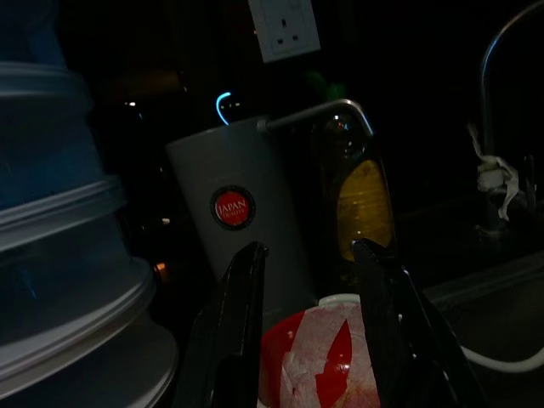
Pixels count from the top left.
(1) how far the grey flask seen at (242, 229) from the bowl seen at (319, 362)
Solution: In the real scene, the grey flask seen at (242, 229) and the bowl seen at (319, 362) are separated by 14.8cm, point to point.
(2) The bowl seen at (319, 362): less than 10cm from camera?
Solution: No.
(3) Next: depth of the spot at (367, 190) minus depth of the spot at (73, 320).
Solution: Behind the spot at (73, 320), at a greater camera distance, sits the spot at (367, 190), by 16.5cm.
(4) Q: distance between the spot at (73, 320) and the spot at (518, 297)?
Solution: The distance of the spot at (73, 320) from the spot at (518, 297) is about 52.1cm.
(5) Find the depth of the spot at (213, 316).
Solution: The camera's distance to the spot at (213, 316) comes out to 7.3cm.
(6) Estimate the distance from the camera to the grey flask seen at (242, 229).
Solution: Looking through the camera, the grey flask seen at (242, 229) is about 36.8cm away.
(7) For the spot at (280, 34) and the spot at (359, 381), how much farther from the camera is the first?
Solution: Along the optical axis, the spot at (280, 34) is offset behind the spot at (359, 381) by 17.1cm.
